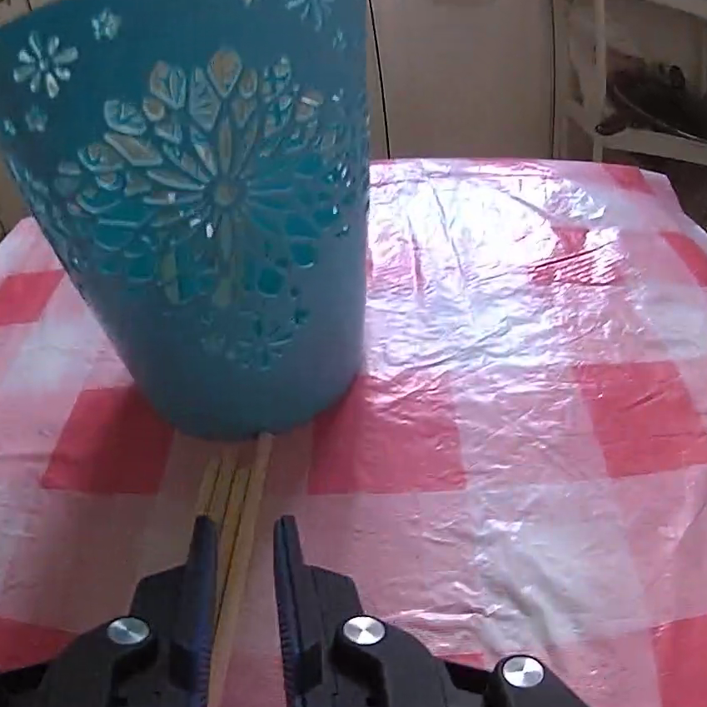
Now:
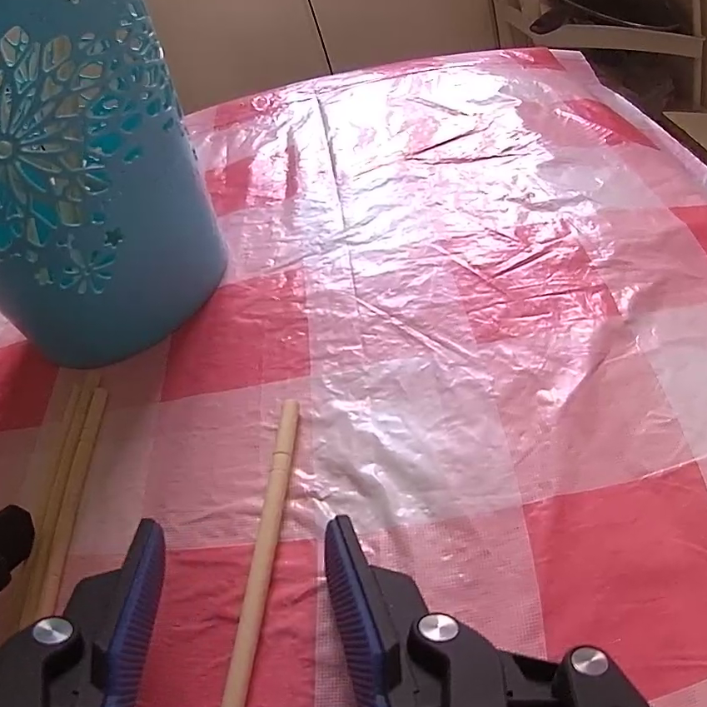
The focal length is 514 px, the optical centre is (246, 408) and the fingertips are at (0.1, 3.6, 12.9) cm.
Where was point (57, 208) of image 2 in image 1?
[258, 274]
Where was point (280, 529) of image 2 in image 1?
[450, 643]
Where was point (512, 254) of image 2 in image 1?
[633, 391]
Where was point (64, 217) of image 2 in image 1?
[262, 285]
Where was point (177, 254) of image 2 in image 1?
[341, 340]
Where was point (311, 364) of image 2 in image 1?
[466, 478]
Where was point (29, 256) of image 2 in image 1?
[206, 317]
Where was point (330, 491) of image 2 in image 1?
[494, 609]
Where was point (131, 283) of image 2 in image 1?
[296, 364]
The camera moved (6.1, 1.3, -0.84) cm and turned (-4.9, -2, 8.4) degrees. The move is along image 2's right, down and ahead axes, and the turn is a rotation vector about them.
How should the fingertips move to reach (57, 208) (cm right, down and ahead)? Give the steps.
In image 1: (258, 274)
Lens distortion: too large to triangulate
Estimated depth ≈ 14.5 cm
Right of the camera ≈ -5.9 cm
Down from the camera ≈ -6.3 cm
Offset = (right, down, depth) − fingertips = (-5.9, -6.3, 14.5) − (0.1, 3.6, 12.9) = (-6.0, -9.9, 1.6) cm
Between the fingers? no
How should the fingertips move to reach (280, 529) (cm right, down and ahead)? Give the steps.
In image 1: (450, 643)
Lens distortion: too large to triangulate
Estimated depth ≈ 13.7 cm
Right of the camera = (x − centre x) × depth ÷ focal length = (280 − 246) × 13.7 ÷ 514 = 0.9 cm
Down from the camera = (y − centre y) × depth ÷ focal length = (529 − 408) × 13.7 ÷ 514 = 3.2 cm
Offset = (right, down, depth) − fingertips = (0.9, 3.2, 13.7) − (0.1, 3.6, 12.9) = (0.8, -0.4, 0.8) cm
Between the fingers? maybe
